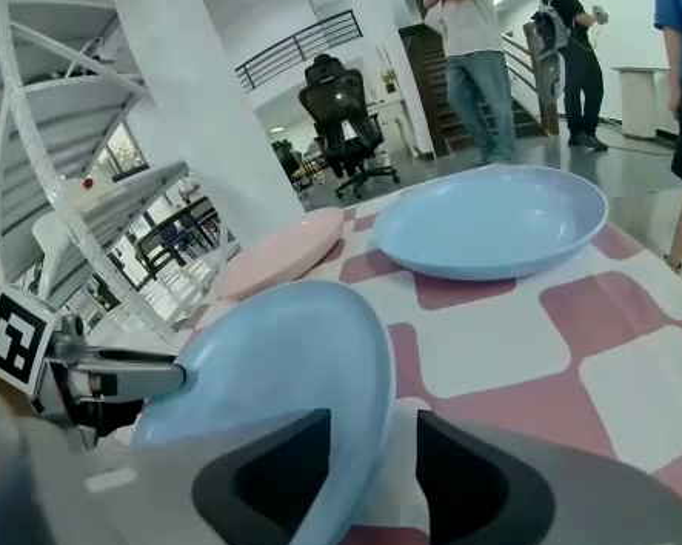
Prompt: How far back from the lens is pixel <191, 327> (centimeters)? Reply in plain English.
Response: Close to 36.7 cm.

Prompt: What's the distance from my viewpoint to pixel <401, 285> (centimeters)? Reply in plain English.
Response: About 21.4 cm.

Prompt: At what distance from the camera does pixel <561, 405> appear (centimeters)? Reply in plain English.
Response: About 7.5 cm.

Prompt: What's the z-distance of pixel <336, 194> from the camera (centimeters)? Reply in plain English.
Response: Maybe 236.8 cm.

